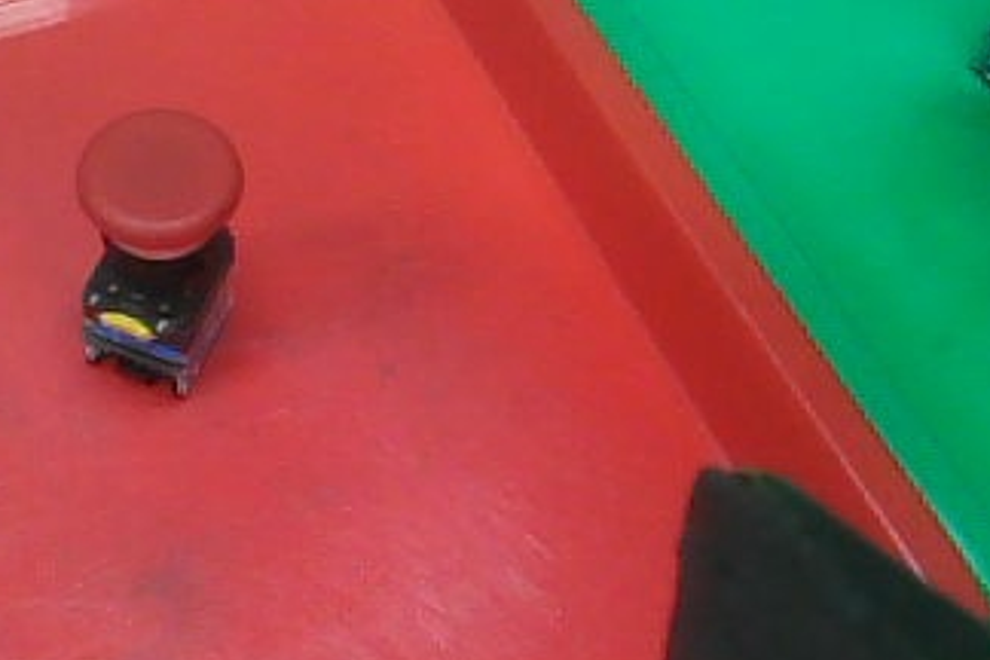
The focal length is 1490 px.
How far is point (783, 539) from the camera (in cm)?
9.6
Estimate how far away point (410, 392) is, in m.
0.399
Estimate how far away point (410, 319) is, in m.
0.412
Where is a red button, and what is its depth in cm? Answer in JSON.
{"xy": [157, 169], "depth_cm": 34.1}
